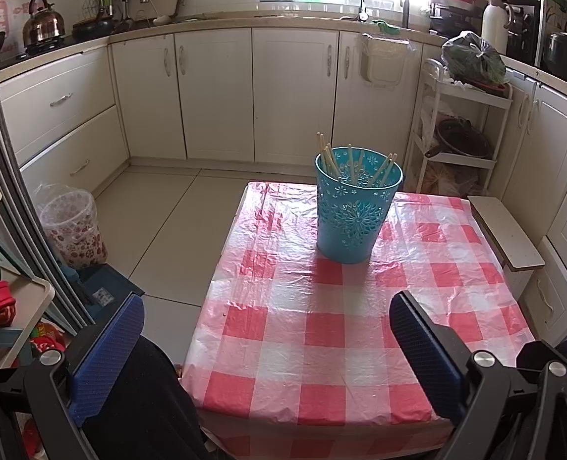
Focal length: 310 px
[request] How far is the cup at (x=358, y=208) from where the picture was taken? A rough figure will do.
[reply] About 42 cm from the camera.
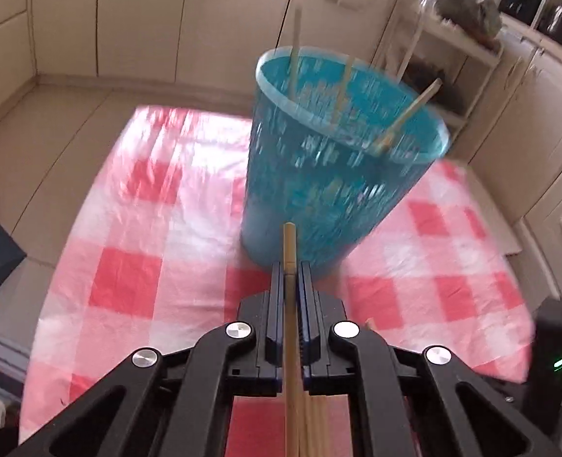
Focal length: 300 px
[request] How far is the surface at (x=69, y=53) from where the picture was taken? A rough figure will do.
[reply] About 88 cm from the camera.
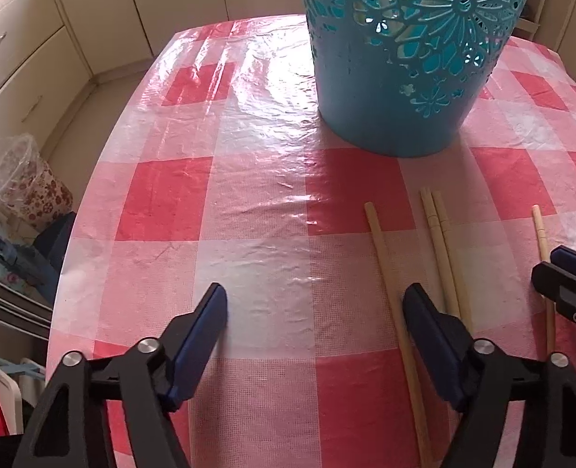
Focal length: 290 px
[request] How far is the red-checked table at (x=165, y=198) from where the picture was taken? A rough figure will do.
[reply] About 16 cm from the camera.
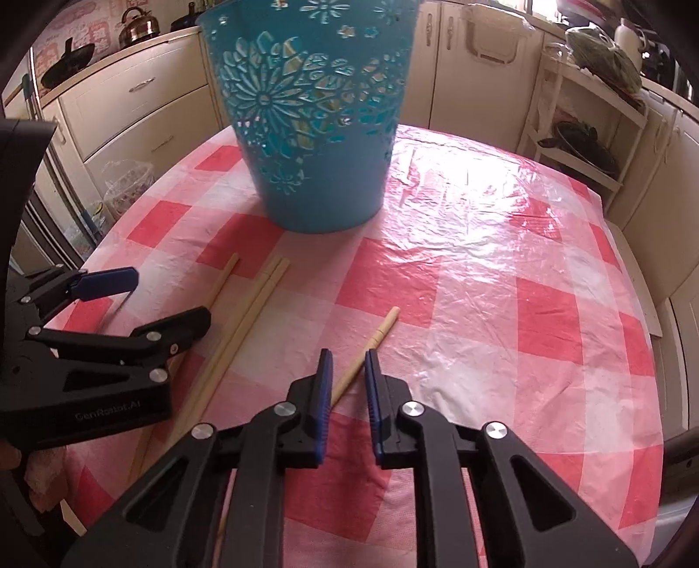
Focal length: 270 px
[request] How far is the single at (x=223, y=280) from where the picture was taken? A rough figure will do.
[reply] About 16 cm from the camera.
